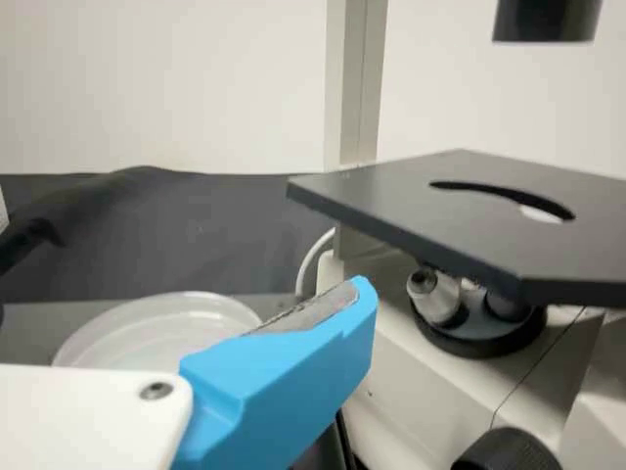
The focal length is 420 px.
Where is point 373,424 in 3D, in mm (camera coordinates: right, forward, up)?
(43, 309, -137)

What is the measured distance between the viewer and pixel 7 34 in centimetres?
93.4

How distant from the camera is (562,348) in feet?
0.832

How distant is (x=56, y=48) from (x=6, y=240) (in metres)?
0.586

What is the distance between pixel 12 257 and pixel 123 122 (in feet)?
1.753

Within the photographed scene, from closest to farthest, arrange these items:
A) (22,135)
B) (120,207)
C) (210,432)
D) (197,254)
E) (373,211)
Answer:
(210,432), (373,211), (197,254), (120,207), (22,135)

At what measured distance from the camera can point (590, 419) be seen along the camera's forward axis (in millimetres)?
183

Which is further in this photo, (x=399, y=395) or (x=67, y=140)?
(x=67, y=140)

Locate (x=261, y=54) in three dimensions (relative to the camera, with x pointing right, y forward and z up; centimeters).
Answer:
(-11.5, 94.6, 39.7)

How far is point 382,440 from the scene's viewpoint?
29.9 cm

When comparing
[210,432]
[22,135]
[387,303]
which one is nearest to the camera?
[210,432]

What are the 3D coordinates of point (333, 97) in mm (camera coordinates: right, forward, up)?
(15, 328, 105)

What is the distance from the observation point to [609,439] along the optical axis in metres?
0.176

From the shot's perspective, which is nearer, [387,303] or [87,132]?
[387,303]

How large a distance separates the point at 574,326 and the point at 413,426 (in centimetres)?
11.9

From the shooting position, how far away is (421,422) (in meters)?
0.272

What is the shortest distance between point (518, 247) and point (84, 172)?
3.579 ft

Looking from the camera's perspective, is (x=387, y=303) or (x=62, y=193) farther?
(x=62, y=193)

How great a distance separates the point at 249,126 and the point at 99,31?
1.219 feet

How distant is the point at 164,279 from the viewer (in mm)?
553

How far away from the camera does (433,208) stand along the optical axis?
9.08 inches

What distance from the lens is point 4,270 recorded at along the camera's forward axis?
0.534 meters

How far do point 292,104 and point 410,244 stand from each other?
0.846m
